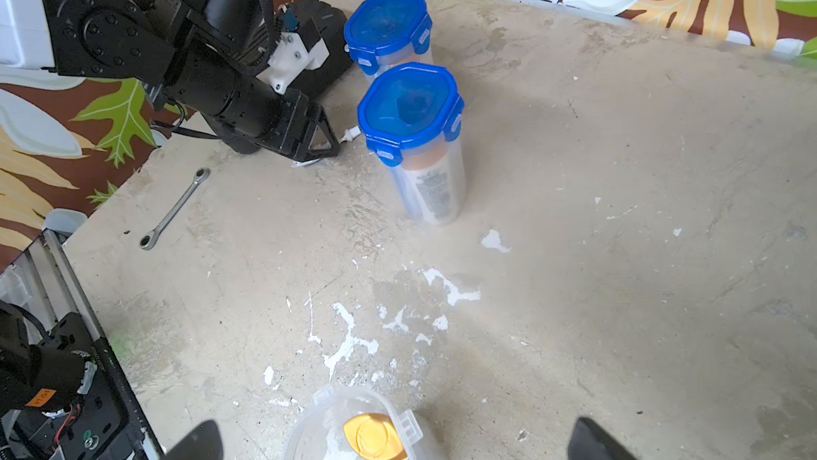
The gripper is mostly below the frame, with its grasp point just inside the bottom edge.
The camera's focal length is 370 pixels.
How much further along its pointing direction must the tool tip go to reach the level of the blue lid located at (410, 108) (centimetres)? Tell me briefly. Still 24.9 cm.
What horizontal-and-vertical displacement aligns the gripper with the blue lid located at (410, 108) (centimetres)? Tell me briefly. Jog 1.3 cm to the right and 3.9 cm up.
